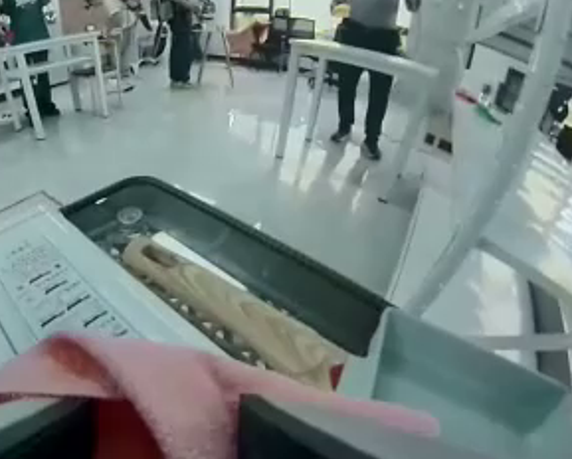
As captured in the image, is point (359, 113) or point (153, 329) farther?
point (359, 113)

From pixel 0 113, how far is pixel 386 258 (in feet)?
12.72

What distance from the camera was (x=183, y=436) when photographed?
2.91 inches

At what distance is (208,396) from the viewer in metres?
0.09

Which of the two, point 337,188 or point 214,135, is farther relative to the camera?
point 214,135

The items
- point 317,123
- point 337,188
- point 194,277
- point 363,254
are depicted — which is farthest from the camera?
point 317,123

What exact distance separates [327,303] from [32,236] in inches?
10.40

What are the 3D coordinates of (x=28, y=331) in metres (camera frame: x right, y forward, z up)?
(-0.126, 0.107, -0.053)

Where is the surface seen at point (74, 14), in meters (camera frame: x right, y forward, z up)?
(-2.803, 3.150, 3.369)

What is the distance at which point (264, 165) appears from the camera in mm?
2063

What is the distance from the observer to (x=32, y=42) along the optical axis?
1.57m

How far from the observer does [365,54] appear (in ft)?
5.59

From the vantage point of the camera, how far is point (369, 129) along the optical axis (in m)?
2.52

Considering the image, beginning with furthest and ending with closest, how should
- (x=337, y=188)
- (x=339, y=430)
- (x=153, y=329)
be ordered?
1. (x=337, y=188)
2. (x=153, y=329)
3. (x=339, y=430)

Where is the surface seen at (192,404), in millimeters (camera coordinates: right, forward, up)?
(-26, 83, -56)

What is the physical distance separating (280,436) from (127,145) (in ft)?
7.59

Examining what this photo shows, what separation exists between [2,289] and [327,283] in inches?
11.02

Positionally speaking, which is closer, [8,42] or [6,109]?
[8,42]

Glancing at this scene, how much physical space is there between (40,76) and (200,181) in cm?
216.3

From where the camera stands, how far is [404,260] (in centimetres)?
128.8

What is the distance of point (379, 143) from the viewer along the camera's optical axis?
2.85m

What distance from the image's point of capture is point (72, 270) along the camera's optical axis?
5.70 inches

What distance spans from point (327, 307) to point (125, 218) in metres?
0.25
